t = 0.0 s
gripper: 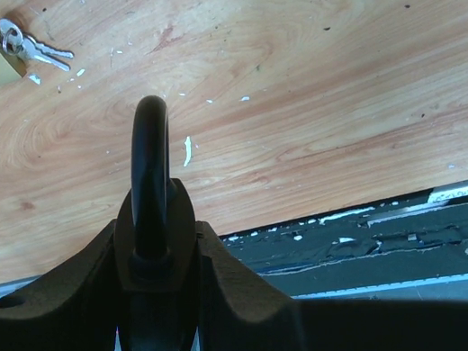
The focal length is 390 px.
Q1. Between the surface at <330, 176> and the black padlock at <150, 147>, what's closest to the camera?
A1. the black padlock at <150, 147>

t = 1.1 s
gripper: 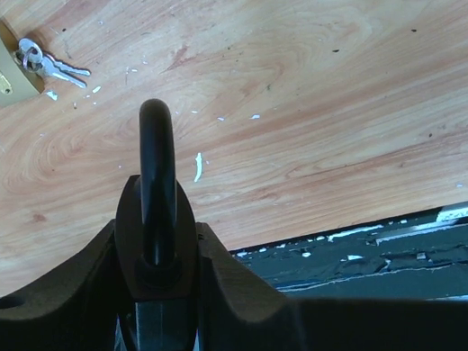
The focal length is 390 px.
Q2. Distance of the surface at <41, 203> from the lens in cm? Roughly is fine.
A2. roughly 39 centimetres

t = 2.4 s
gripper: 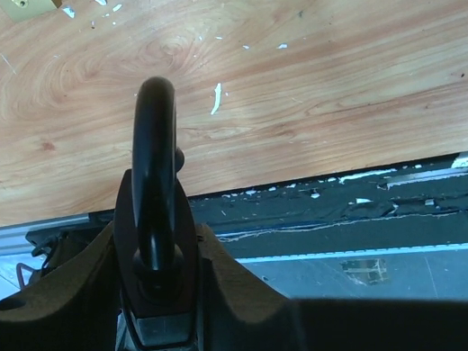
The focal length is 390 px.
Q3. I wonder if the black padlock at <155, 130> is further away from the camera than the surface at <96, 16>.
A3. nope

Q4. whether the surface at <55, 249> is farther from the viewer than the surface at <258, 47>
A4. yep

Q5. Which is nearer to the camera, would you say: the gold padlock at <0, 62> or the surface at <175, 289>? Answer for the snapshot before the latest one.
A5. the surface at <175, 289>

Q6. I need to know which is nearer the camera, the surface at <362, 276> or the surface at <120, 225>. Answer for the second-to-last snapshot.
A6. the surface at <120, 225>

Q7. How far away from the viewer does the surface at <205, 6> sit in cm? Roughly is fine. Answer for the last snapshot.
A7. roughly 27 centimetres

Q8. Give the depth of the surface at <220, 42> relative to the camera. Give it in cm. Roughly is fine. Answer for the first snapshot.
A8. roughly 26 centimetres

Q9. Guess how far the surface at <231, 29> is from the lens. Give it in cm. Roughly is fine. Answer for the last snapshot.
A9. roughly 28 centimetres

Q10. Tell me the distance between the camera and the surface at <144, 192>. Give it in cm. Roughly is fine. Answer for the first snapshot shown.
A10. roughly 9 centimetres

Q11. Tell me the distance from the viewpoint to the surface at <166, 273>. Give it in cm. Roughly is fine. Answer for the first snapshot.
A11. roughly 10 centimetres

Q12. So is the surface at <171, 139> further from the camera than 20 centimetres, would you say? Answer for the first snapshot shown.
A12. yep

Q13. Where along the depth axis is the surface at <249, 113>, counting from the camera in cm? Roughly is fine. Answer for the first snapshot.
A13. roughly 30 centimetres

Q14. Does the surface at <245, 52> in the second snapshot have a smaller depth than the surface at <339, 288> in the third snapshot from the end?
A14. yep

